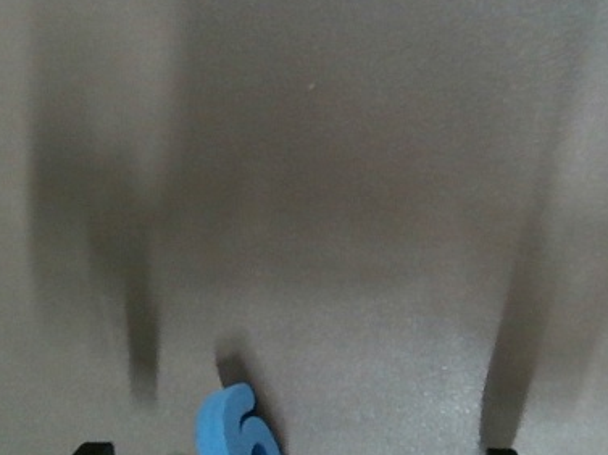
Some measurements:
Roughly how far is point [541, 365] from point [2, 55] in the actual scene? 5.8 in
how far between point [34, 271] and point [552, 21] 5.5 in
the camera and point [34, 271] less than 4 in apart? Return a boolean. false
